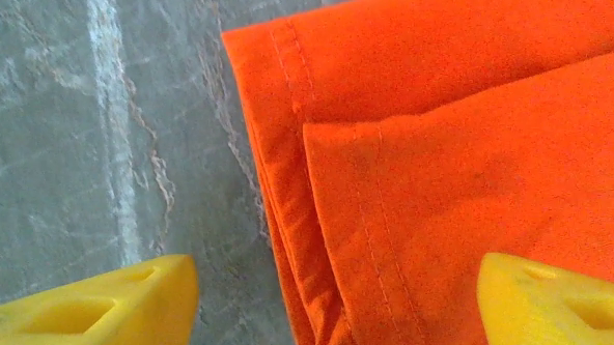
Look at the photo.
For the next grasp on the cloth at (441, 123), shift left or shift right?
Right for the cloth at (441, 123).
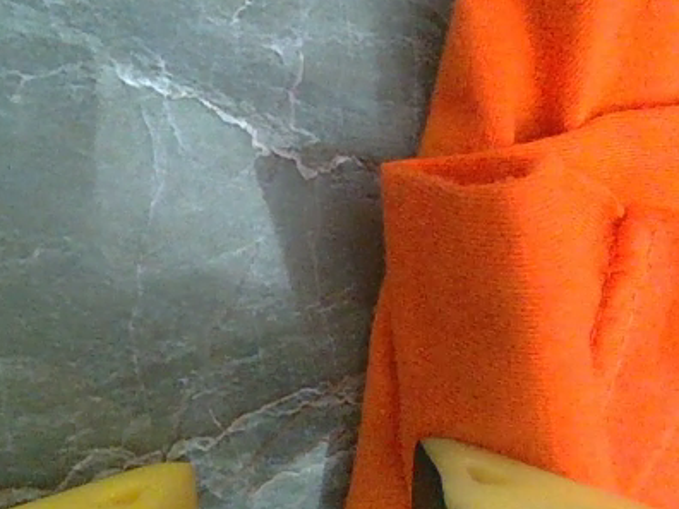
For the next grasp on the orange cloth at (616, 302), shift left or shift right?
Right for the orange cloth at (616, 302).
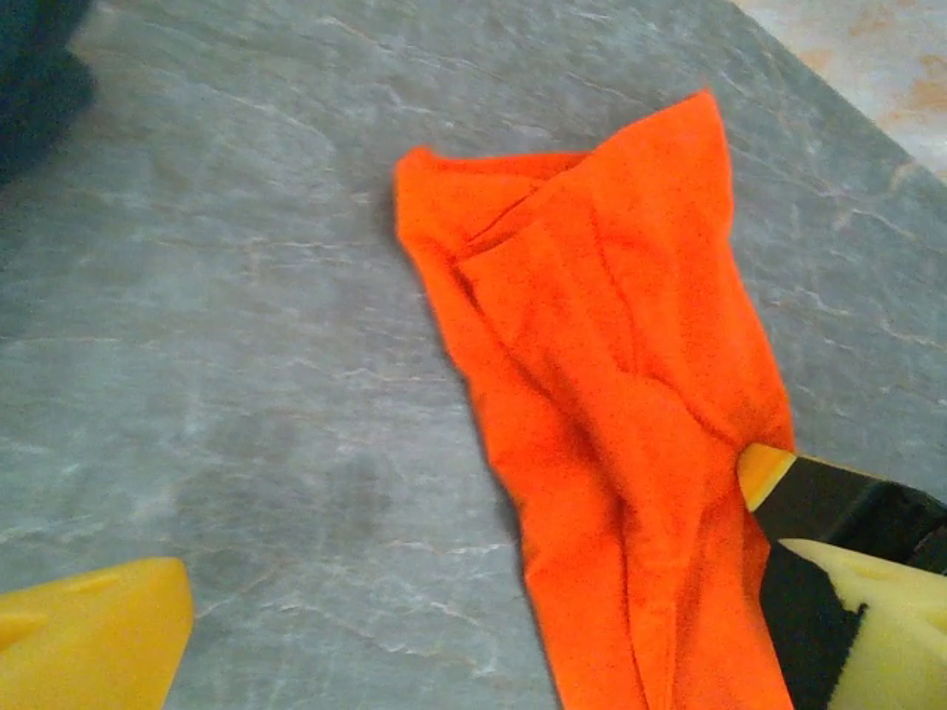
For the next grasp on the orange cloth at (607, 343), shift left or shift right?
Right for the orange cloth at (607, 343).
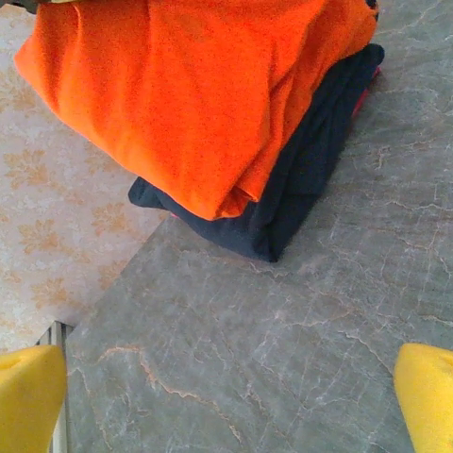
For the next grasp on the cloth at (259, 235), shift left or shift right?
Right for the cloth at (259, 235).
